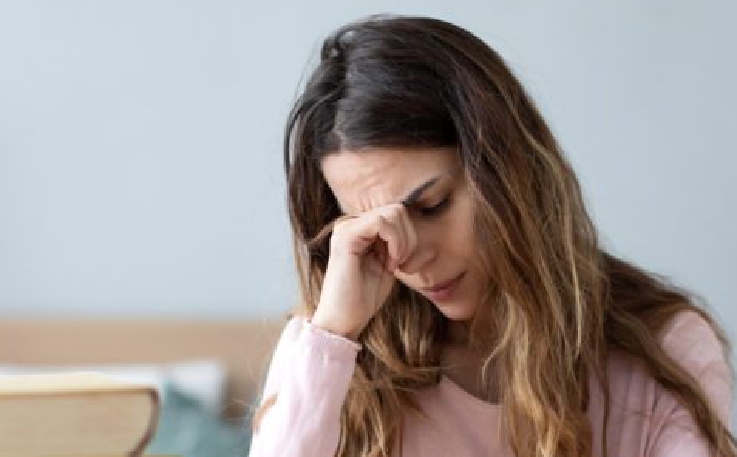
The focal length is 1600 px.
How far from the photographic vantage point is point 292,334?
159 centimetres

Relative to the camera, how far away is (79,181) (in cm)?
391

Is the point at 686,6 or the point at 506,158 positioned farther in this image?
the point at 686,6

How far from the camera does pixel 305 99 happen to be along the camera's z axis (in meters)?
1.64

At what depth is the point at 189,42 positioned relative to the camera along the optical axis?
155 inches

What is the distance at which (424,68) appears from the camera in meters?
1.57

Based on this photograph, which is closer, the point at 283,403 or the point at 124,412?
the point at 124,412

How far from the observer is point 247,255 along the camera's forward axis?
3.92 m

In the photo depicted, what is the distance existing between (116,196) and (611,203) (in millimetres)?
1213

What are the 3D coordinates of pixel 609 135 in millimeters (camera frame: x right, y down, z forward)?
(592, -229, 3962)

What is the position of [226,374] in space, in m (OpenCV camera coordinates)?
(-0.34, 0.35, 3.82)

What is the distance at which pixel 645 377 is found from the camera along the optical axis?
5.38 feet

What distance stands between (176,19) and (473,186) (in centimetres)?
249

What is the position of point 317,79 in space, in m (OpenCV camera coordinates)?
(-0.05, -0.15, 1.64)

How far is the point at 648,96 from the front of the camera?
3.97 m

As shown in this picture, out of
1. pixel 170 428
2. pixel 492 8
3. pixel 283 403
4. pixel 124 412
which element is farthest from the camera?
pixel 492 8

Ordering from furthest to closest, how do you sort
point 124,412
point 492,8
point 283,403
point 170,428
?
point 492,8
point 170,428
point 283,403
point 124,412

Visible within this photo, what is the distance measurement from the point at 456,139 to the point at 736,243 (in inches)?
99.4

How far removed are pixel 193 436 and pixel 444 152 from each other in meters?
1.87

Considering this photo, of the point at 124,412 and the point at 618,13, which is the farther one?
the point at 618,13

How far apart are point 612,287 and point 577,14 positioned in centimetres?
235

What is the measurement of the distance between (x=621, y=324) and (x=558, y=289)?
0.30 feet

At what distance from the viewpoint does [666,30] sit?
397 centimetres
